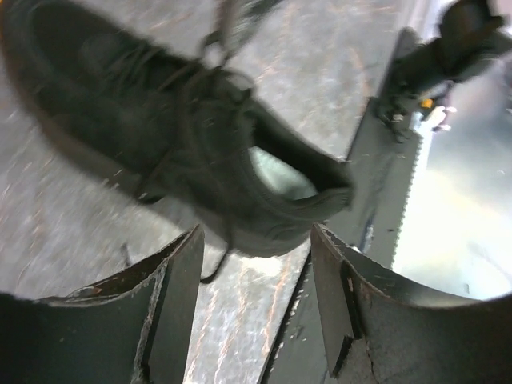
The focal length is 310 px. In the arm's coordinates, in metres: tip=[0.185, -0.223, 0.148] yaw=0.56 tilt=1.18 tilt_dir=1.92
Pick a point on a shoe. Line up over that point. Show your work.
Shoe: at (162, 124)
Spot straight below the gripper: (185, 250)
Gap right in the image: about -0.040 m
Gap up in the image: about 0.074 m
Image right, in the arm's axes = (cos(yaw), sin(yaw)) = (cos(0.56), sin(0.56)) = (0.847, 0.531)
Image up, in the arm's axes = (-sin(yaw), cos(yaw)) = (-0.531, 0.847)
Move = gap right * image right + gap up * image up = -0.040 * (0.847, 0.531) + 0.074 * (-0.531, 0.847) = (-0.073, 0.041) m
Goal = tip + move = (0.185, -0.223) + (-0.073, 0.041) = (0.112, -0.182) m
Distance to move = sqrt((-0.073)^2 + 0.041^2) = 0.084 m
Lined up to begin with (within 0.02 m)? 0.084 >= 0.02, so no
